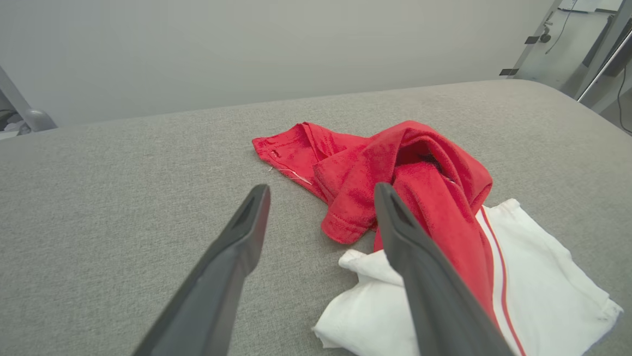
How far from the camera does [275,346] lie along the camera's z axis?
0.592 ft

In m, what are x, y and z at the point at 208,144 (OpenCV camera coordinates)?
(-0.125, -0.039, 0.307)

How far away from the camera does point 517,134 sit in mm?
383

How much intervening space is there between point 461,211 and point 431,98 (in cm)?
32.1

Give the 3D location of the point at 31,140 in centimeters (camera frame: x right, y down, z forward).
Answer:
(-34.7, -4.5, 30.2)

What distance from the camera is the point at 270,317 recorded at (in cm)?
19.1

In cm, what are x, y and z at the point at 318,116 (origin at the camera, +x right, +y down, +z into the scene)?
(0.3, -8.7, 37.1)

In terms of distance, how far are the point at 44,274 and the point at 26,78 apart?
498 millimetres

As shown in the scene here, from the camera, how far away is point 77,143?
0.30m

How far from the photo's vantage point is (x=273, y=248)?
0.22 meters

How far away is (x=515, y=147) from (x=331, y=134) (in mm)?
261

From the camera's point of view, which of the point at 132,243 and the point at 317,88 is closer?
the point at 132,243

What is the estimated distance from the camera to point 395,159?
0.658ft

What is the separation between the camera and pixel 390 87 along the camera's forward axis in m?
0.68

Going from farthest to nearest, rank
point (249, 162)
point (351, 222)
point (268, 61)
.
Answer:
point (268, 61), point (249, 162), point (351, 222)

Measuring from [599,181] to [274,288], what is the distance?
43.0 centimetres

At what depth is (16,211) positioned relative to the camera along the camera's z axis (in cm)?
22.8

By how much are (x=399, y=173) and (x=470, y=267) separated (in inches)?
3.01

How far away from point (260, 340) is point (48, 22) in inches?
23.38

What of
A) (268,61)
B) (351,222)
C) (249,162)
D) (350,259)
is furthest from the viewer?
(268,61)

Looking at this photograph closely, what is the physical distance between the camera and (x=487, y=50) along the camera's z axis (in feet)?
2.22

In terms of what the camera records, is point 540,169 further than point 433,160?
Yes

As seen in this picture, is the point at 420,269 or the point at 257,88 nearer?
the point at 420,269
